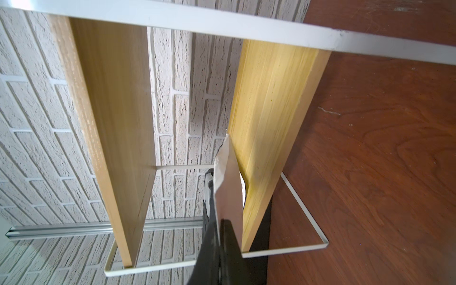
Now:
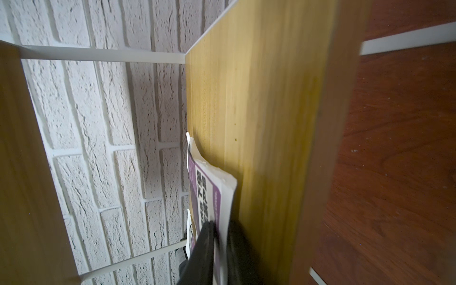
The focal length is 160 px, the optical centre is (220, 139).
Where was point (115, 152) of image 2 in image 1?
[175, 95]
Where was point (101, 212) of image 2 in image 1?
[160, 136]
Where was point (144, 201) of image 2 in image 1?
[189, 135]
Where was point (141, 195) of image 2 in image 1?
[187, 130]
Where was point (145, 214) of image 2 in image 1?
[187, 145]
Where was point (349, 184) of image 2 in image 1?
[340, 147]
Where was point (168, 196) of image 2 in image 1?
[205, 136]
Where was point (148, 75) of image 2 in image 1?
[207, 37]
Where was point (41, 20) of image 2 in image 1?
out of view
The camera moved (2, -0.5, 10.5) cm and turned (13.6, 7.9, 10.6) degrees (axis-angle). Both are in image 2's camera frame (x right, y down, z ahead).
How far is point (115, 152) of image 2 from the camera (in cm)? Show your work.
Same point in image 1: (175, 95)
Lens distortion: small
Corrected for the turn = (175, 95) rotated by (-13.6, -7.9, -10.6) degrees = (148, 144)
Disparity in x = 148 - 115 = 33 px
Pixels from centre = 148 - 220 = -72 px
Depth = (focal length × move right - pixels from centre × move ahead) / disparity = (160 × 2 - (-72) × 10.5) / 33 = (320 - (-756)) / 33 = 1076 / 33 = 32.6 cm
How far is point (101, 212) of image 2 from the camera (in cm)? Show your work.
Same point in image 1: (160, 136)
Lens distortion: small, but non-square pixels can throw off triangulation
Depth ≈ 35.8 cm
